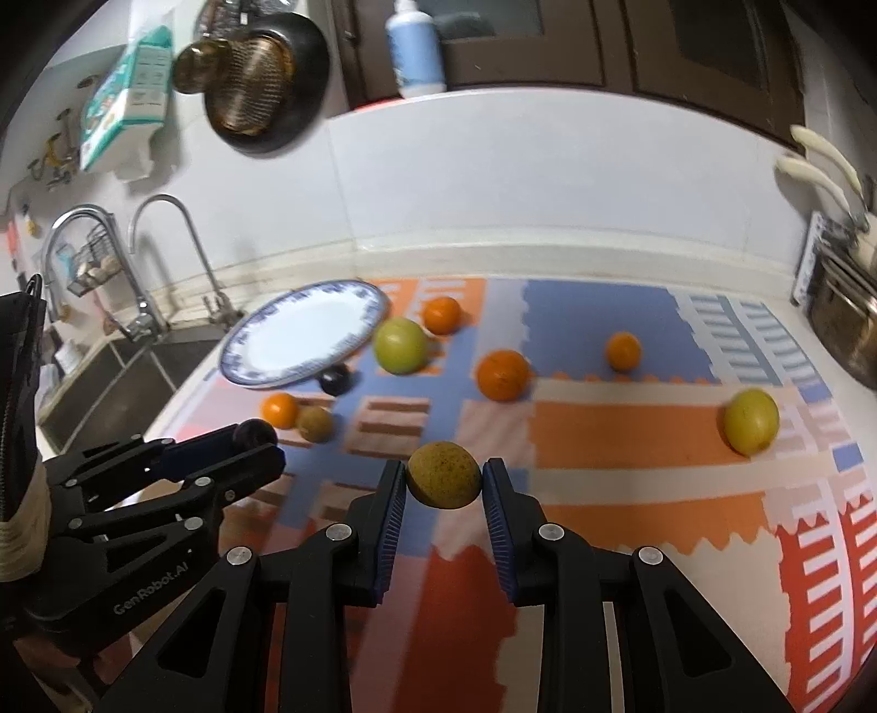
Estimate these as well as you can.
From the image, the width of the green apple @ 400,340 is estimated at 5 cm.
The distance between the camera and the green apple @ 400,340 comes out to 28 cm.
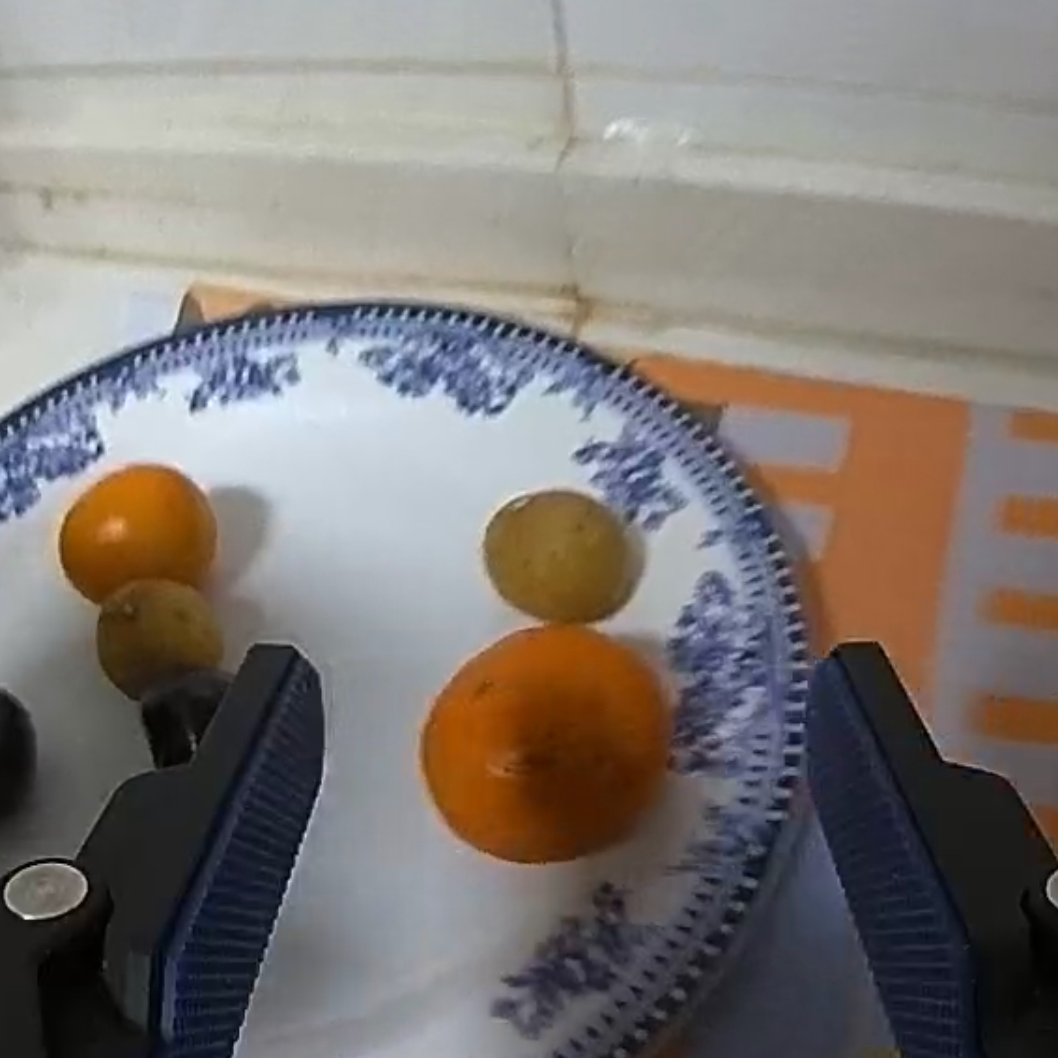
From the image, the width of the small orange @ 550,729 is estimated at 4 cm.
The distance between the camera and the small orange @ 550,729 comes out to 17 cm.
